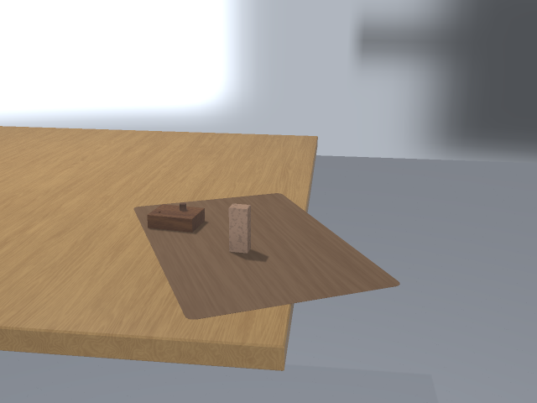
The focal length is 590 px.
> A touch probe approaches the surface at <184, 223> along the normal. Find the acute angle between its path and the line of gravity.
roughly 90°
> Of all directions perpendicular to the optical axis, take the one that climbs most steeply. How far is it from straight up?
roughly 18°
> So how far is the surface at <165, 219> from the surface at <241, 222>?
roughly 15.2 cm
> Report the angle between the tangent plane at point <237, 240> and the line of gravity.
roughly 0°
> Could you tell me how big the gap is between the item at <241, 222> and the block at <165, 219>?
roughly 8.7 cm
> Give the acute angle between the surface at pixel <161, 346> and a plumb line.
roughly 0°
